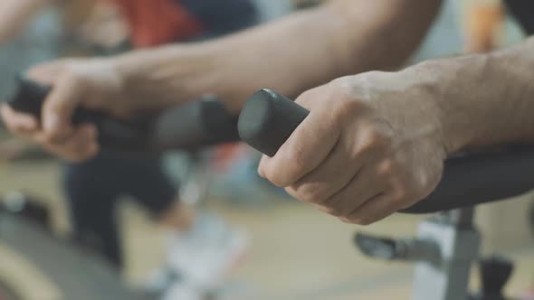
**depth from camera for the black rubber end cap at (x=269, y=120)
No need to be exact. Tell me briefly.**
Its depth is about 0.54 meters.

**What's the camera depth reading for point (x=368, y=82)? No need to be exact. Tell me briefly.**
That's 0.57 meters.

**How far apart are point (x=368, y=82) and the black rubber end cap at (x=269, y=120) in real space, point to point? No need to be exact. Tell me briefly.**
approx 0.07 meters

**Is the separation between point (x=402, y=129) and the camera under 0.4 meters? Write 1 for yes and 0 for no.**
0

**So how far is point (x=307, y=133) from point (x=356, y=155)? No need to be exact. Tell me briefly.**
0.03 meters

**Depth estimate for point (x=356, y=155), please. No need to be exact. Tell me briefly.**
Roughly 0.54 meters from the viewpoint.

